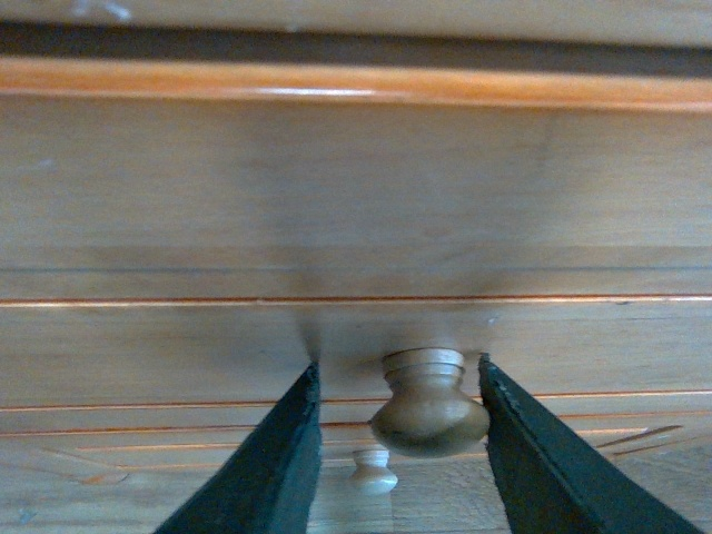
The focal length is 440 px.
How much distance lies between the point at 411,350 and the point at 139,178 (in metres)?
0.063

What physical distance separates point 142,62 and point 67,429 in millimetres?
155

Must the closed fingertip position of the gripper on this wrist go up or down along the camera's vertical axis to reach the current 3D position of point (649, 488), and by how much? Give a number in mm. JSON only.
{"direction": "down", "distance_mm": 179}

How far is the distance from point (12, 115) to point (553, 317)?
0.266 ft

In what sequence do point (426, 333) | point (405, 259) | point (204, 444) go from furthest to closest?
point (204, 444) → point (426, 333) → point (405, 259)

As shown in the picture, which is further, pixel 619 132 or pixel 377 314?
pixel 377 314

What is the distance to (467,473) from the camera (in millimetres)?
404

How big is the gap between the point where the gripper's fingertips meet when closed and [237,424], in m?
0.074

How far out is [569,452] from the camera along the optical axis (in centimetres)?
6.9

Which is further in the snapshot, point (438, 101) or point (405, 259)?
point (405, 259)

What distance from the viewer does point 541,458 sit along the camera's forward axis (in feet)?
0.230

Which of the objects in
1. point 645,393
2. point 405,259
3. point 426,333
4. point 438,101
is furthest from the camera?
point 645,393

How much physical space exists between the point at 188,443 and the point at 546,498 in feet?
0.505

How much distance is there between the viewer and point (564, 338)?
0.089 m

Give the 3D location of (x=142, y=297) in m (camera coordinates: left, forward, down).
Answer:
(0.033, 0.067, 0.004)

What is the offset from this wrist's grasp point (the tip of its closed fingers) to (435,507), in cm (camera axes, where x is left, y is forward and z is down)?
(-6.2, 28.9, 18.6)

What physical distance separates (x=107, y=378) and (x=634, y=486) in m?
0.103

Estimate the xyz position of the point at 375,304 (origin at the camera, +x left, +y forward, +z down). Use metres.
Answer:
(-0.003, 0.073, 0.005)

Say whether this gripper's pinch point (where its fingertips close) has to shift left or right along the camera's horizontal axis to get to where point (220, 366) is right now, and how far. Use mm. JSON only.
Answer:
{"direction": "left", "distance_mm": 37}

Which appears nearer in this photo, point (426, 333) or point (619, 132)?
point (619, 132)

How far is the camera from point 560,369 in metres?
0.108

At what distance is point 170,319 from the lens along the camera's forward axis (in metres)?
0.074

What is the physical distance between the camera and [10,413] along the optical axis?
0.123 metres

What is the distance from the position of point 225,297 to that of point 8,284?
0.030 meters

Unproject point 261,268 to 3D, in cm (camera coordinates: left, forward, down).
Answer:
(1.3, 6.3, -0.1)

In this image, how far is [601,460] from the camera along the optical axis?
2.69 inches

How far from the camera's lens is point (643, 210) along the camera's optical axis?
53 millimetres
